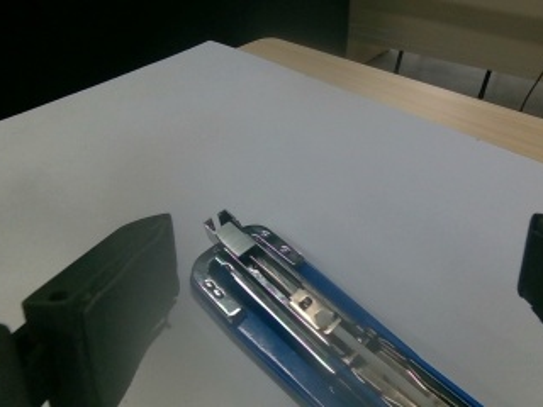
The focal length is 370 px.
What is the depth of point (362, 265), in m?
0.220
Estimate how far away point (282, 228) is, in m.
0.246
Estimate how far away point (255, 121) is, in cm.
35.0
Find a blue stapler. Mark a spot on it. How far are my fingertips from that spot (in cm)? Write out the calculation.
Where the fingertips would meet: at (342, 224), depth: about 11.2 cm
Blue stapler: at (335, 358), depth: about 15.1 cm
Forward = object depth - fingertip depth = 15.1 - 11.2 = 3.9 cm
Right of the fingertips: about 0.0 cm
Down from the fingertips: about 5.7 cm
Total distance = sqrt(forward^2 + right^2 + down^2) = sqrt(3.9^2 + 0.0^2 + 5.7^2) = 6.9 cm
